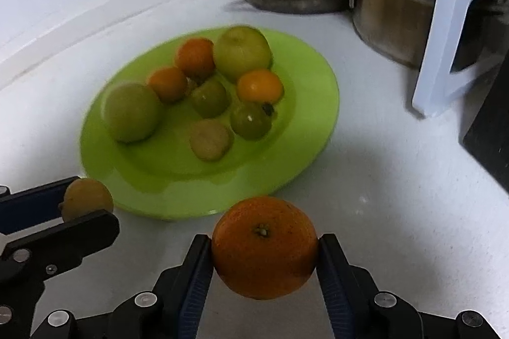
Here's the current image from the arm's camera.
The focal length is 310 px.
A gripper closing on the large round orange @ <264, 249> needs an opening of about 3.9 centimeters.
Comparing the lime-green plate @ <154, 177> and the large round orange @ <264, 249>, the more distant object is the lime-green plate.
